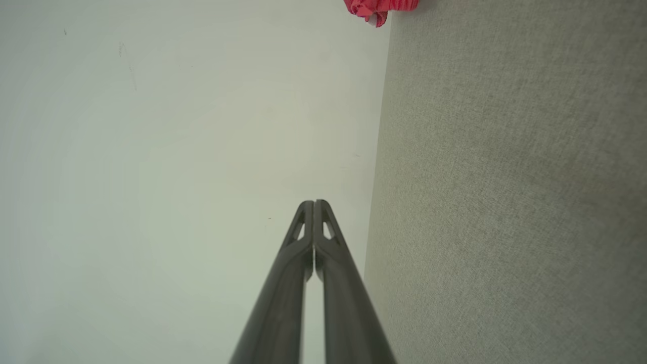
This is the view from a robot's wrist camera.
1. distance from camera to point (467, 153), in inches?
7.4 inches
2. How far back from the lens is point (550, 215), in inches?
5.0 inches
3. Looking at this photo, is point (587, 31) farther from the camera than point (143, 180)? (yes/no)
No
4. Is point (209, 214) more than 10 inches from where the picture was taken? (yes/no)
Yes
